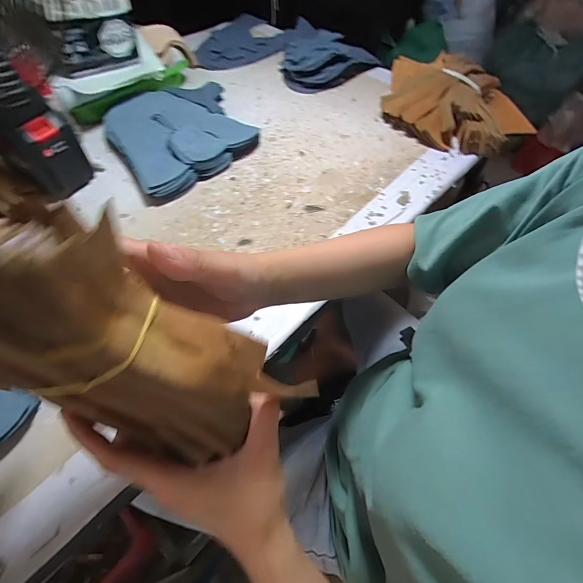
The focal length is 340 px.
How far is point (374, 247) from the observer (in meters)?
0.332

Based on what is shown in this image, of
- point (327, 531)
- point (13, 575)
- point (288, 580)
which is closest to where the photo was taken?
point (288, 580)

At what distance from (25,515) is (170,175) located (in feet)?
1.357

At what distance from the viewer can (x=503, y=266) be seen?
0.224 metres

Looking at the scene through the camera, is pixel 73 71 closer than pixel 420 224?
No

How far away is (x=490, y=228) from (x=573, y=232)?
8.8 cm

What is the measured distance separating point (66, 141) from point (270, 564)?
1.747ft

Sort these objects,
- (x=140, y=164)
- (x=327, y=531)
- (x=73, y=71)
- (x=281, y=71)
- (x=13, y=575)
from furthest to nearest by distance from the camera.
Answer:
(x=281, y=71) > (x=73, y=71) > (x=140, y=164) > (x=327, y=531) > (x=13, y=575)

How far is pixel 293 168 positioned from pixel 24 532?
1.719ft

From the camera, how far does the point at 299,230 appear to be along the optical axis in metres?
0.467

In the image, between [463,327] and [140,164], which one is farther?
[140,164]

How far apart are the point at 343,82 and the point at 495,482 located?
72.2 centimetres

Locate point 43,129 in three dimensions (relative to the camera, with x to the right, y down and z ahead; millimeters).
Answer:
(-318, -208, 437)

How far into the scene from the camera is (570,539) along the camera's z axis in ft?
0.409

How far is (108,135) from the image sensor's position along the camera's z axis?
1.826 ft

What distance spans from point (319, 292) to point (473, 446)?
0.545 ft

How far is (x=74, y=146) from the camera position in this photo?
0.475 metres

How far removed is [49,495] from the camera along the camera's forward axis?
293 mm

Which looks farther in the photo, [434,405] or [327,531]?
[327,531]

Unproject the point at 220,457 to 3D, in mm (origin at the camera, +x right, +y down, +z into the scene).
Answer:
(-43, 101, 208)

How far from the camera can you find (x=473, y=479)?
0.165 m

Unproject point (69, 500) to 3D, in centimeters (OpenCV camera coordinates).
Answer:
(-18.8, 17.8, 29.0)

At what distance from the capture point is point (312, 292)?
0.299 m
